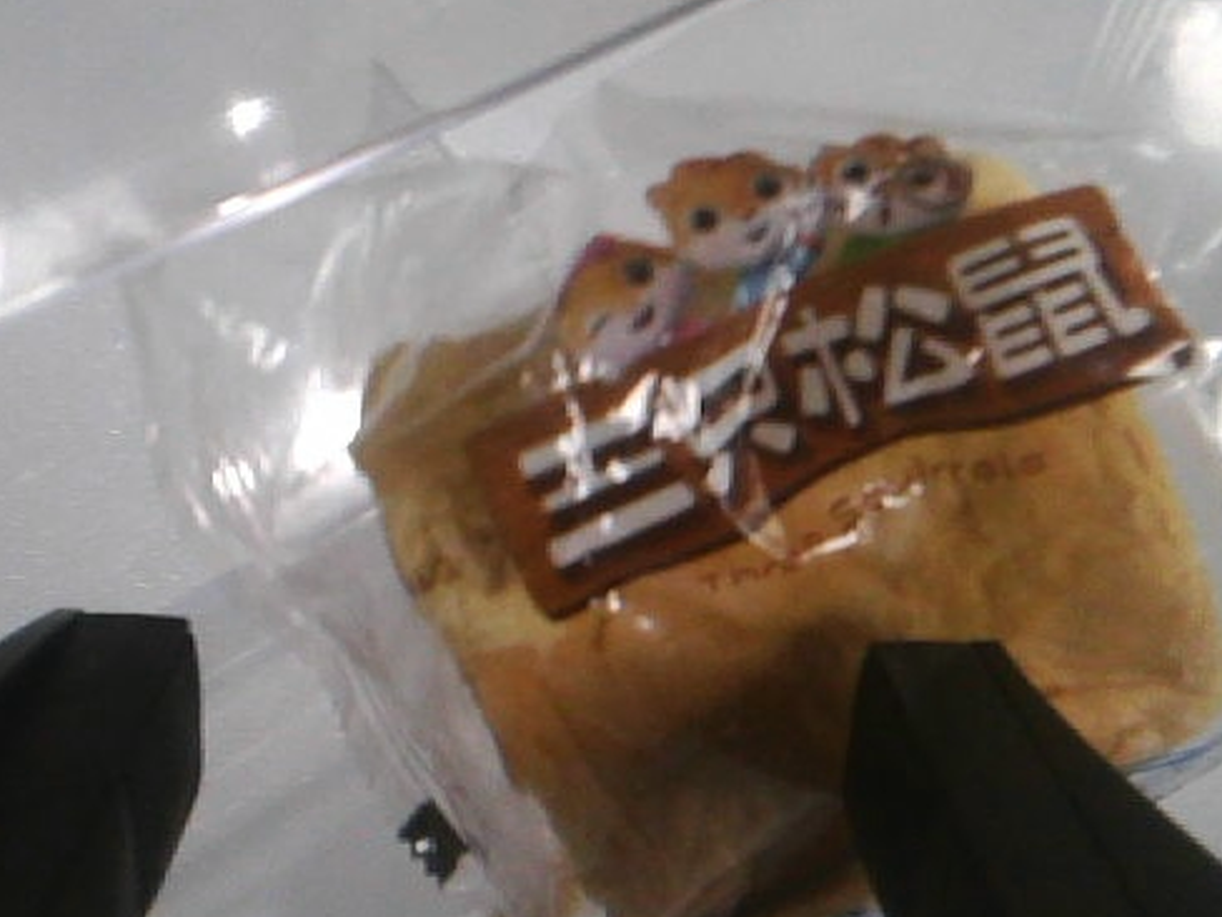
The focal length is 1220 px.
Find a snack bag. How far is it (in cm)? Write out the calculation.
Pixel: (792, 437)
Opposite edges: (452, 651), (1150, 425)
Size in the image = √((1150 - 452)² + (651 - 425)²) = 734 px
Real size ≈ 7.7 cm
Depth = focal length · real size / size in the image = 1220 · 7.7 / 734 = 12.8 cm
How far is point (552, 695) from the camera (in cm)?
11.9
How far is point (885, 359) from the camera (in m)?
0.129
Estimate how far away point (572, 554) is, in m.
0.121
